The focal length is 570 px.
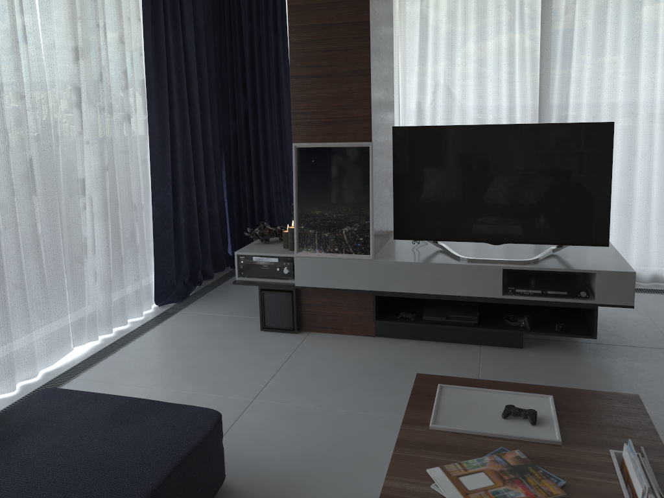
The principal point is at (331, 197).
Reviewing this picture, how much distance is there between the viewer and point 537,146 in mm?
3267

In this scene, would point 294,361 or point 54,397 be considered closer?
point 54,397

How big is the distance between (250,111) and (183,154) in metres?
0.80

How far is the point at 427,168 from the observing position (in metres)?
3.46

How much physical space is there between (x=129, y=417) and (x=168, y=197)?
237 cm

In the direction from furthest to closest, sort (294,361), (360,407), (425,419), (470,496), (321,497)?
(294,361) → (360,407) → (321,497) → (425,419) → (470,496)

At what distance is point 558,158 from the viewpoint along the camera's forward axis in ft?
10.6

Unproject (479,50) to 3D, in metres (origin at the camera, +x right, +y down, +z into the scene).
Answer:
(1.16, -1.16, 4.52)

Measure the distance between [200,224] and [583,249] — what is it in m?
2.93

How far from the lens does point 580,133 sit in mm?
3197

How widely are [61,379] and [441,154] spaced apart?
246 centimetres

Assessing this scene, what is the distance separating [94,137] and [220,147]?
168 cm

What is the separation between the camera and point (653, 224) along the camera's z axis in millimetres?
4396

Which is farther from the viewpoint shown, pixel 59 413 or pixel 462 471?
pixel 59 413

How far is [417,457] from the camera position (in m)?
1.73

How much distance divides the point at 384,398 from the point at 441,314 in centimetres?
77

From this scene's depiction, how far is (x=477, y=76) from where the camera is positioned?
15.0 feet

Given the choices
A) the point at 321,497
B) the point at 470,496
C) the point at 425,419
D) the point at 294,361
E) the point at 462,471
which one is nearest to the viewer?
the point at 470,496

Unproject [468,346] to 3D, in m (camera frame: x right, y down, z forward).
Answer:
(0.80, 0.87, 3.37)

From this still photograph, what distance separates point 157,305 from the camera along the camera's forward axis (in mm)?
4261

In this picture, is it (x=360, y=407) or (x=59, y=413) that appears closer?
(x=59, y=413)

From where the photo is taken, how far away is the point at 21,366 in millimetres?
3036

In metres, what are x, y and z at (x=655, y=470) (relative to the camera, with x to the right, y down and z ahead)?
(0.92, 0.78, 1.64)
